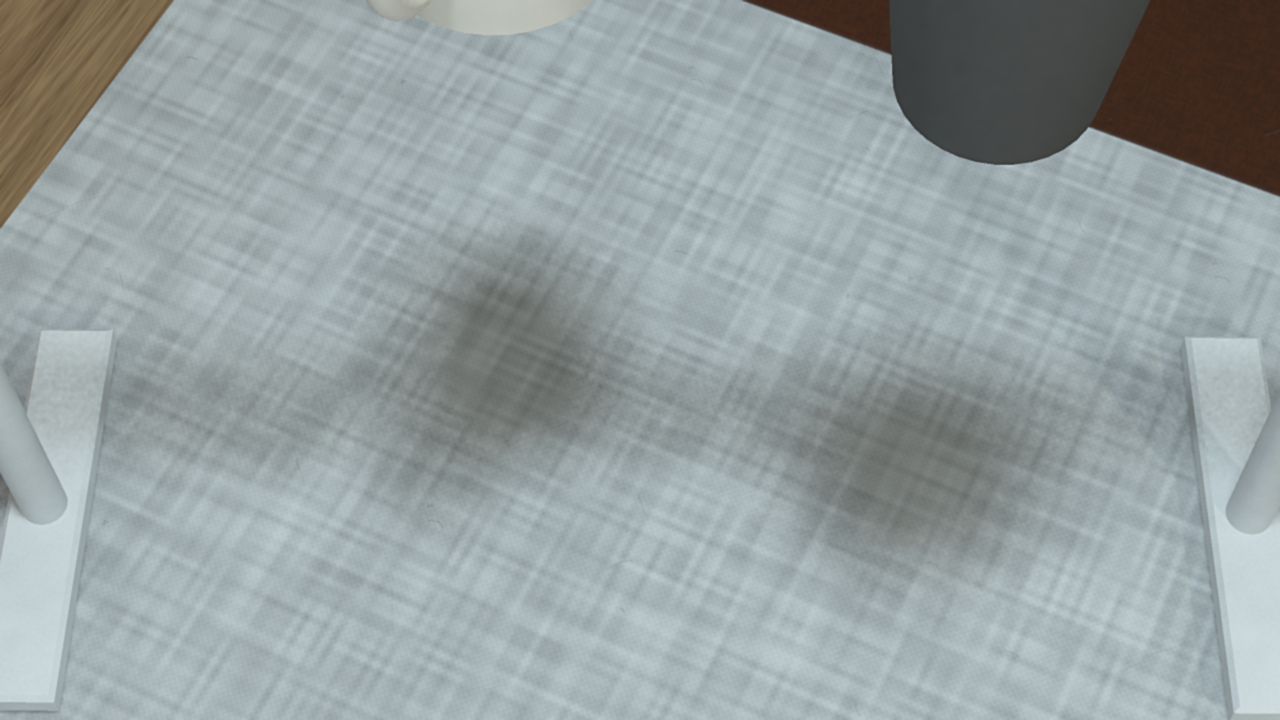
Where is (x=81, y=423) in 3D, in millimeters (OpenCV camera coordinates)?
(-218, 25, 876)

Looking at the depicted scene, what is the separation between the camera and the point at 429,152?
0.957 m

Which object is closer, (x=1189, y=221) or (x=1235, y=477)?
(x=1235, y=477)

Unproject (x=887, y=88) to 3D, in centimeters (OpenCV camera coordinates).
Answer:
(10.7, -11.8, 97.2)

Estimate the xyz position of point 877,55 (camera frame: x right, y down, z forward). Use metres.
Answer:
(0.104, -0.133, 0.981)

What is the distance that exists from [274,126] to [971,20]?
49.4 centimetres

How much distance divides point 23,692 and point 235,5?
1.101 ft

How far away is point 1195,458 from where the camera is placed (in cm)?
87.4

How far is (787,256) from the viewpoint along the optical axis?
0.928m

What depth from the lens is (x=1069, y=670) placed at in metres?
0.832

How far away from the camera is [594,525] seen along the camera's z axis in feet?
2.837

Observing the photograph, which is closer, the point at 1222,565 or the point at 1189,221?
the point at 1222,565

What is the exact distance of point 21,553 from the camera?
2.780 ft

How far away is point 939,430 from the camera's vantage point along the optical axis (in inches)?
34.83

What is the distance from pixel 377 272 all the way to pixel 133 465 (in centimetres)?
12.7

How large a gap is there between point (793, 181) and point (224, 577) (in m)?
0.289

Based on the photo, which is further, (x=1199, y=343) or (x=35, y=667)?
(x=1199, y=343)

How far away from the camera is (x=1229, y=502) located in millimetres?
846

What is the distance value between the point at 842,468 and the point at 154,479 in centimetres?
26.9

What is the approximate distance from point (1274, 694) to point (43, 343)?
492 millimetres

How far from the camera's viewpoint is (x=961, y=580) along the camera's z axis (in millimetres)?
851
